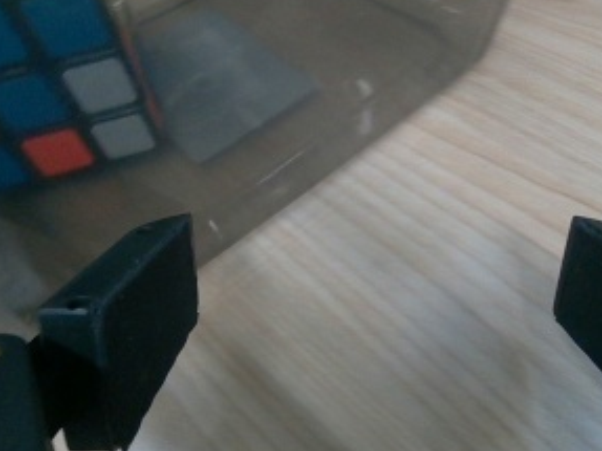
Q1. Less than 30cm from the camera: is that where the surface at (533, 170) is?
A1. yes

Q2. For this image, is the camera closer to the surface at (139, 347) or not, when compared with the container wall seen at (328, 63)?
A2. yes

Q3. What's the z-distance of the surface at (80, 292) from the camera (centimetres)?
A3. 6.5cm

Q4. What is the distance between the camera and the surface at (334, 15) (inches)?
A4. 7.5in

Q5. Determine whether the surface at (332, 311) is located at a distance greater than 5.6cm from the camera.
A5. yes

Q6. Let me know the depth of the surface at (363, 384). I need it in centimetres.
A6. 10.9cm

